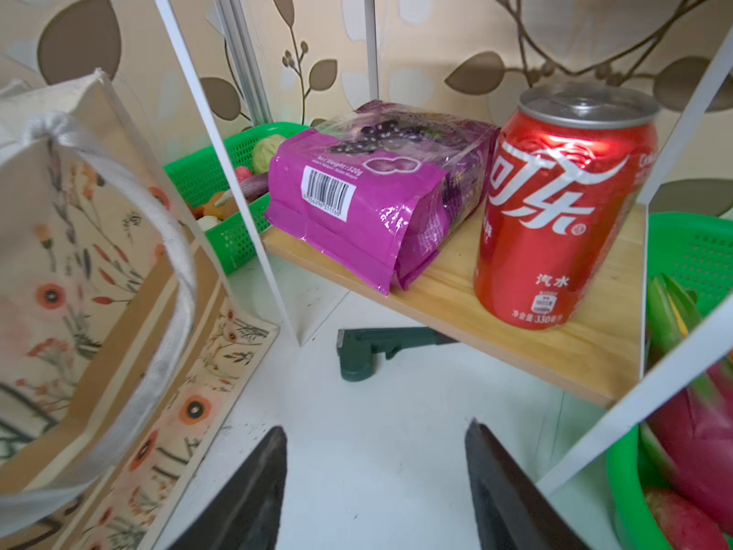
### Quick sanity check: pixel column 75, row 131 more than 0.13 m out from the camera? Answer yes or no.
yes

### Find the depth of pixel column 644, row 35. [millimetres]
Depth: 321 mm.

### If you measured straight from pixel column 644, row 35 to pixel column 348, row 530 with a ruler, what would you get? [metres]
About 0.555 m apart.

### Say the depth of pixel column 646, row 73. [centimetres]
About 33.6 cm.

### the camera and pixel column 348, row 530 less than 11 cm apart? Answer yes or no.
no

